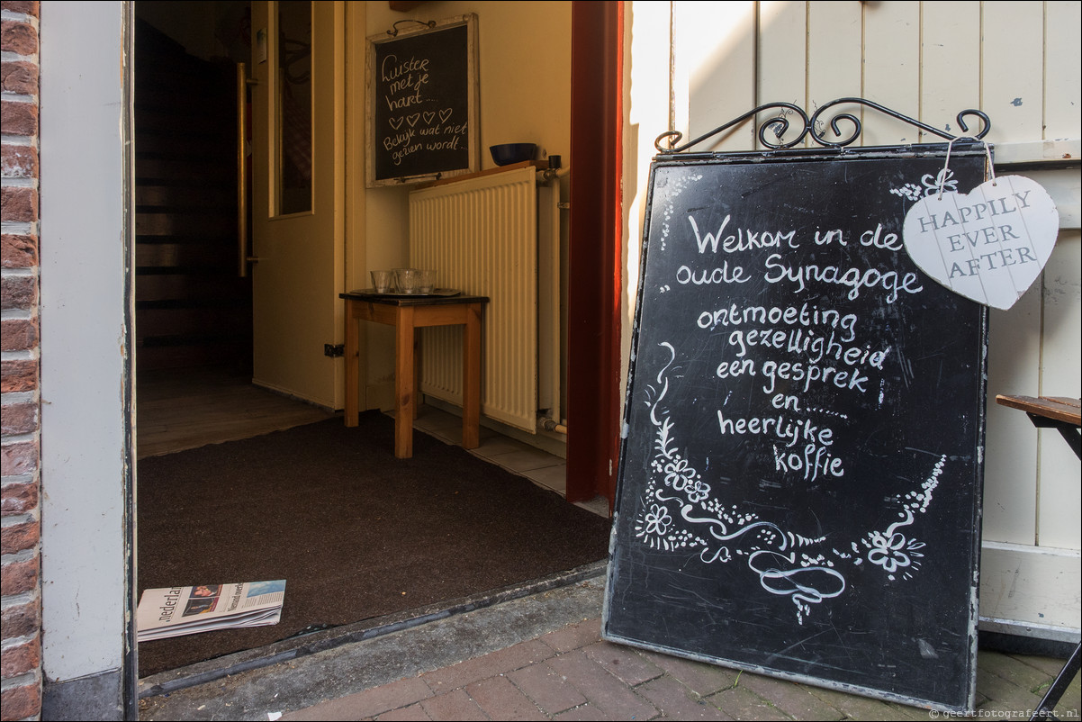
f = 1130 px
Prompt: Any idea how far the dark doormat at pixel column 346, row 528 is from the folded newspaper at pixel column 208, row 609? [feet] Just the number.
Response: 1.9

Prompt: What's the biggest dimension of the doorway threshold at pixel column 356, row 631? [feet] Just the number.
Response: 3.1

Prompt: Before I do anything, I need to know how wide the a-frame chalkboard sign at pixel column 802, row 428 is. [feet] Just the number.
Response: 2.2

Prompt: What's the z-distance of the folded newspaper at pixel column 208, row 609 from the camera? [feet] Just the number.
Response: 7.7

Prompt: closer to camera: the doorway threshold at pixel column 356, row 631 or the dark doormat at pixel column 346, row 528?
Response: doorway threshold

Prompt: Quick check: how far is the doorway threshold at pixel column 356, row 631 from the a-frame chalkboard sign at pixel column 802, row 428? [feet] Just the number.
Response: 3.1

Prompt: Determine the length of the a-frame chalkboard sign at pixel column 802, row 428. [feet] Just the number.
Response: 3.5

